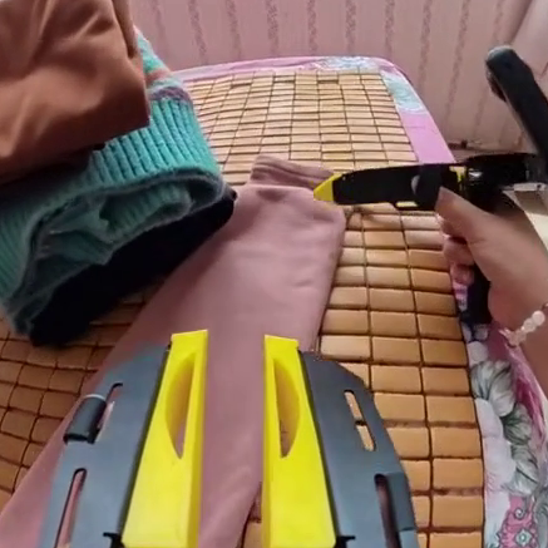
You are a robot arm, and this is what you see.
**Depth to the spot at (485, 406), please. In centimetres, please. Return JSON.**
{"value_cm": 18.8}

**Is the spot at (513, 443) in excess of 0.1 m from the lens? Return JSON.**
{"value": true}

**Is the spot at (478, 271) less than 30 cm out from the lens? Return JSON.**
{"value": true}

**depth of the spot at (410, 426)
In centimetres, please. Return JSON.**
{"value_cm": 18.3}

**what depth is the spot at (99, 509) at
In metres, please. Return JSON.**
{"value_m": 0.054}

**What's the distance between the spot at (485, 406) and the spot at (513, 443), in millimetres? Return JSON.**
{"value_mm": 30}

